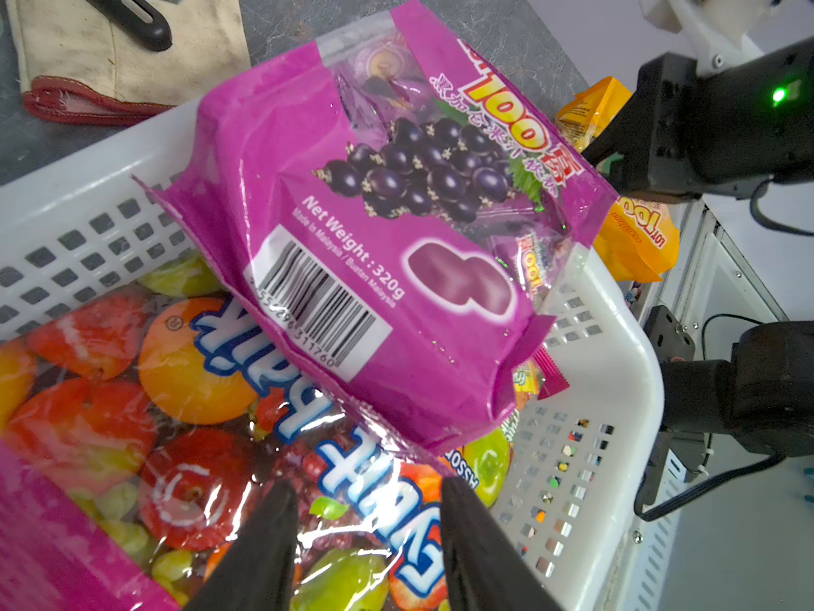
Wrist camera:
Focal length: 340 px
gripper move toward the basket seen at column 60, row 236: 10.5 cm left, 5.4 cm up, 5.2 cm forward
the fruit bag seen at column 393, row 209 relative offset (hand frame): 0.9 cm right, 6.2 cm up, 5.5 cm forward
